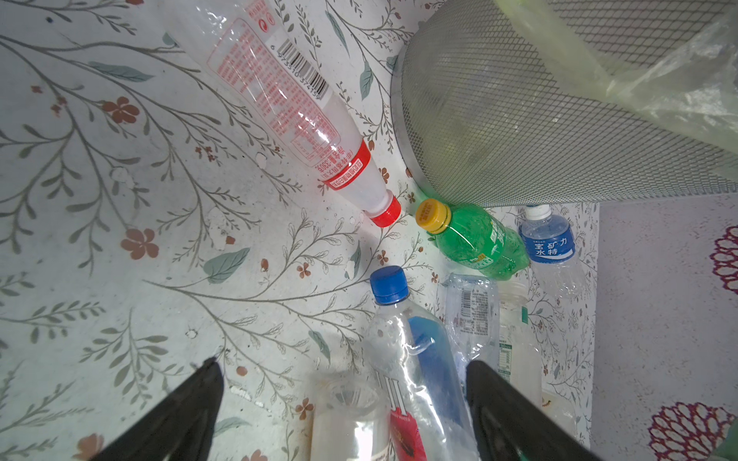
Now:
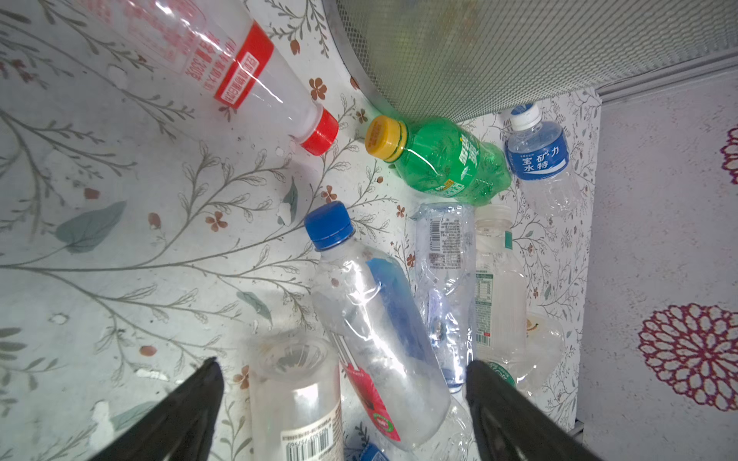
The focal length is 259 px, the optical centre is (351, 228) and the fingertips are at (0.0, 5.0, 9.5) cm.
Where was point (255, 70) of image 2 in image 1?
[359, 169]
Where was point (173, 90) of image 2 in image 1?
[292, 171]
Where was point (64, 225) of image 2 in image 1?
[210, 261]
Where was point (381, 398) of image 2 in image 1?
[423, 445]
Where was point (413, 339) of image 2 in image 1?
[451, 394]
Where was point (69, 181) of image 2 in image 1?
[219, 230]
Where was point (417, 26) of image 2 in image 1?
[465, 145]
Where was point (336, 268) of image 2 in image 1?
[382, 321]
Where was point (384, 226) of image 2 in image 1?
[421, 288]
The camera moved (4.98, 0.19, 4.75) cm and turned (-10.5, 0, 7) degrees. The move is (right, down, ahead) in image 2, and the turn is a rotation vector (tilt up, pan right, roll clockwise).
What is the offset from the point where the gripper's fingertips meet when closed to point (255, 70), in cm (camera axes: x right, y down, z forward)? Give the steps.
Same point in image 1: (359, 169)
Lens distortion: small
With the camera's turn undone = (359, 169) rotated by (10.5, 0, -7) degrees = (349, 116)
Parallax in x = 349 - 255 = 94 px
Pixels from centre = 349 - 351 = -2 px
Depth = (focal length × move right - pixels from centre × move ahead) / parallax = (259 × 4.98 - (-2) × 4.75) / 94 = (1289.82 - (-9.5)) / 94 = 1299.32 / 94 = 13.8 cm
Right of the camera ≈ -5.1 cm
Down from the camera ≈ -7.9 cm
From the fingertips = (right, down, depth) - fingertips = (-5.1, -7.9, 13.8) - (0.0, 5.0, 9.5) = (-5.1, -12.9, 4.3) cm
Is that point where the fingertips would close? no
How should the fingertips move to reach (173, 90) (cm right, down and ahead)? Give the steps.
Same point in image 1: (292, 171)
Lens distortion: small
With the camera's turn undone = (292, 171) rotated by (10.5, 0, -7) degrees = (279, 127)
Parallax in x = 279 - 173 = 106 px
Pixels from centre = 279 - 351 = -72 px
Depth = (focal length × move right - pixels from centre × move ahead) / parallax = (259 × 4.98 - (-72) × 4.75) / 106 = (1289.82 - (-342)) / 106 = 1631.82 / 106 = 15.4 cm
Right of the camera ≈ -10.5 cm
Down from the camera ≈ -7.7 cm
From the fingertips = (right, down, depth) - fingertips = (-10.5, -7.7, 15.4) - (0.0, 5.0, 9.5) = (-10.5, -12.7, 5.9) cm
Is that point where the fingertips would close? no
